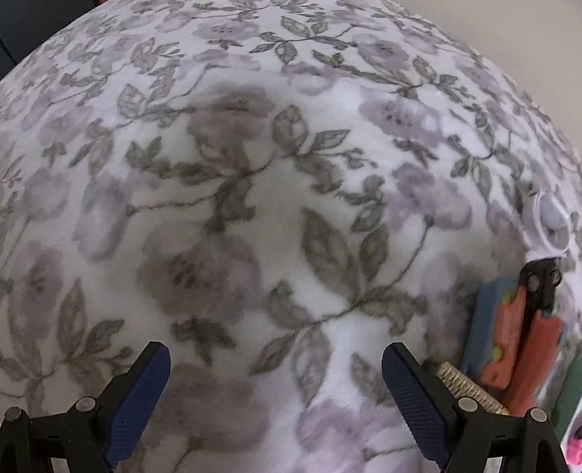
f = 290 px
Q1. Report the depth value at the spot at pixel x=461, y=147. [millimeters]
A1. 207 mm.

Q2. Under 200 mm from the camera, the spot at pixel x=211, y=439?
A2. Yes.

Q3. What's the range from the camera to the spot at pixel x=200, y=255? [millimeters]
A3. 158 mm.

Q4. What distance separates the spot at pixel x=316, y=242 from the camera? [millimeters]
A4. 166 mm.

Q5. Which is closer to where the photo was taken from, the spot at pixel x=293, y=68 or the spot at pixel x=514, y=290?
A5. The spot at pixel x=514, y=290.

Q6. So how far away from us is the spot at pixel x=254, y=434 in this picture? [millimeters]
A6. 124 mm.

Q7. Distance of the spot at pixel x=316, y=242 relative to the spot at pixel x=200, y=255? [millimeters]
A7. 68 mm.

